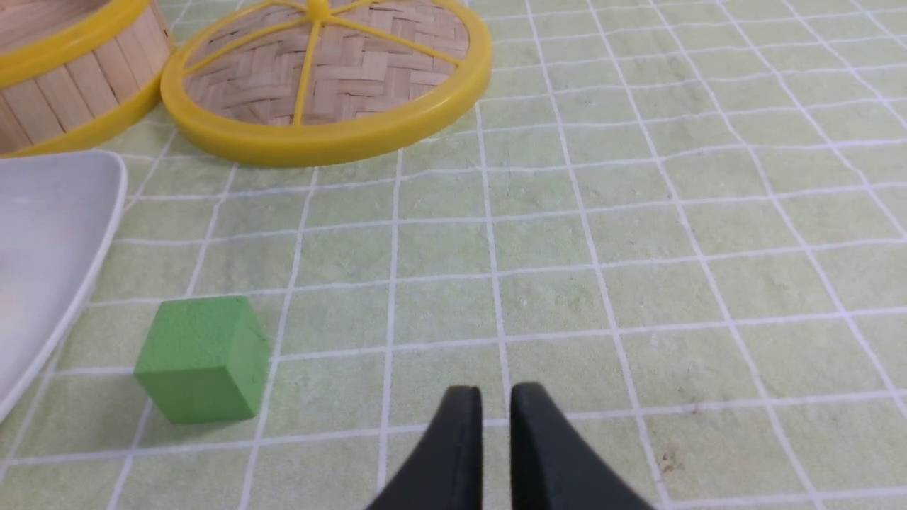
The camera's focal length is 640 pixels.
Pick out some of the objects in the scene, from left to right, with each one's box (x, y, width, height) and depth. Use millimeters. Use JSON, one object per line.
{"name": "white plate", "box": [0, 151, 128, 270], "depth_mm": 345}
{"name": "yellow woven basket", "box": [0, 0, 174, 157], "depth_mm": 384}
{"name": "green cube", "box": [134, 297, 137, 127], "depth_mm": 232}
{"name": "yellow woven lid", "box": [162, 0, 329, 166], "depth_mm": 396}

